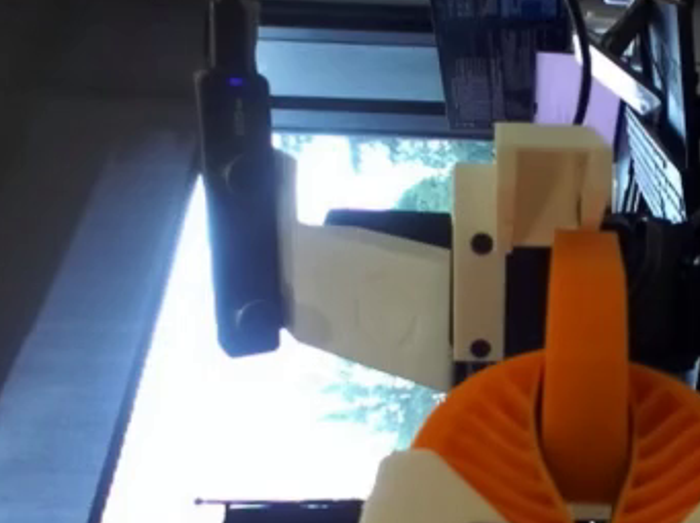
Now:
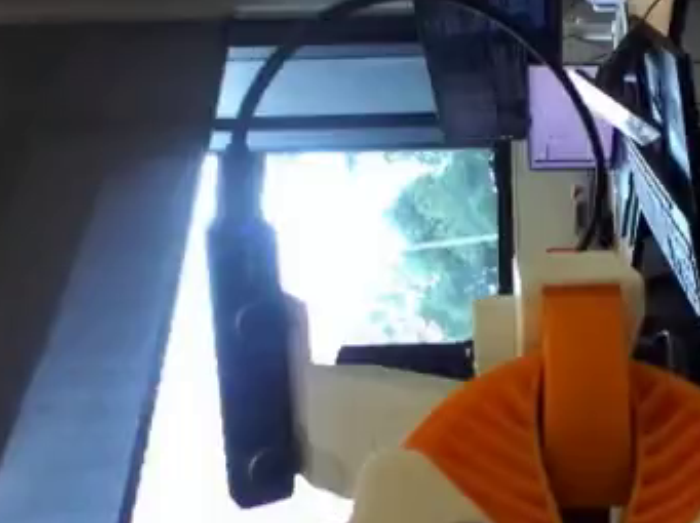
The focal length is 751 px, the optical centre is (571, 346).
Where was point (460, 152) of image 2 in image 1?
[465, 143]
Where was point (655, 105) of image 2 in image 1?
[657, 71]
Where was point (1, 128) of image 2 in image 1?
[10, 90]
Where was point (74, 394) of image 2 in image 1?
[65, 356]
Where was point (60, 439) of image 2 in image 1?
[47, 400]
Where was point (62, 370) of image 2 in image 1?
[54, 331]
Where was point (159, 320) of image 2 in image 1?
[154, 289]
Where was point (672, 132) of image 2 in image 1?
[671, 98]
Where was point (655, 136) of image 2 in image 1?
[656, 104]
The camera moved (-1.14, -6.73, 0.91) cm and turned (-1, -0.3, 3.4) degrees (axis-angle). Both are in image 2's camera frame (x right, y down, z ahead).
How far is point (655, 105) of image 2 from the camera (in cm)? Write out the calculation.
In image 1: (657, 71)
Lens distortion: small
With the camera's turn undone = (657, 71) rotated by (1, 0.3, -3.4) degrees = (645, 51)
Disparity in y = 51 − 105 = -54 px
Pixels from centre = 51 − 346 = -295 px
Depth = (focal length × move down − pixels from centre × move ahead) ÷ disparity = (751 × (-6.73) − (-295) × 0.91) ÷ (-54) = (-5054.23 − (-268.45)) ÷ (-54) = -4785.78 ÷ (-54) = 88.6 cm
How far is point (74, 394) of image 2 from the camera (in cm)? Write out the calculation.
In image 1: (65, 356)
Lens distortion: small
With the camera's turn undone = (65, 356) rotated by (1, 0.3, -3.4) degrees = (72, 373)
Disparity in y = 373 − 394 = -21 px
Pixels from centre = 373 − 346 = 27 px
Depth = (focal length × move down − pixels from centre × move ahead) ÷ disparity = (751 × (-6.73) − 27 × 0.91) ÷ (-21) = (-5054.23 − 24.57) ÷ (-21) = -5078.8 ÷ (-21) = 241.8 cm
